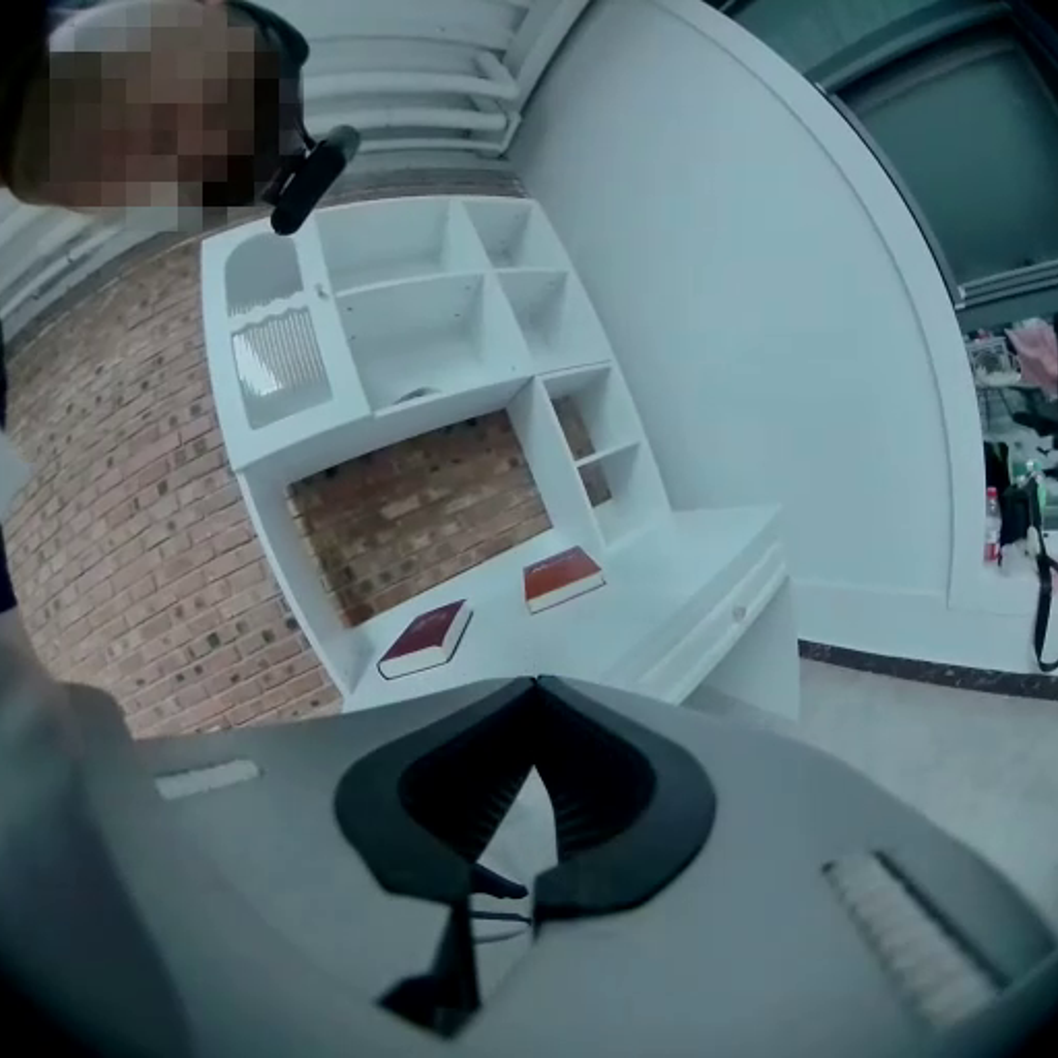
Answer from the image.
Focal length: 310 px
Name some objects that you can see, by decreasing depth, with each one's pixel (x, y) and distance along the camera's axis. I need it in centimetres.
- white desk with shelves: [372, 325], 69.9 cm
- red book: [571, 573], 67.8 cm
- red book: [432, 637], 58.4 cm

